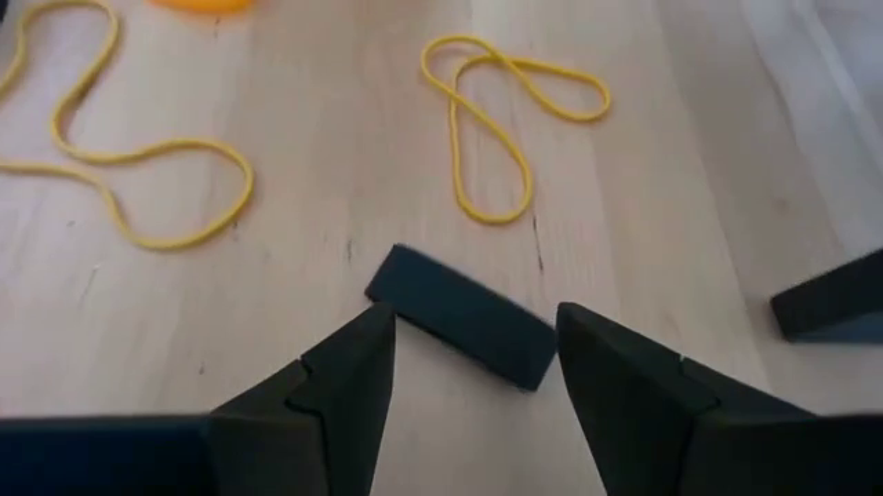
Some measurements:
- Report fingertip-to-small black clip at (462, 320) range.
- 1.0 inches
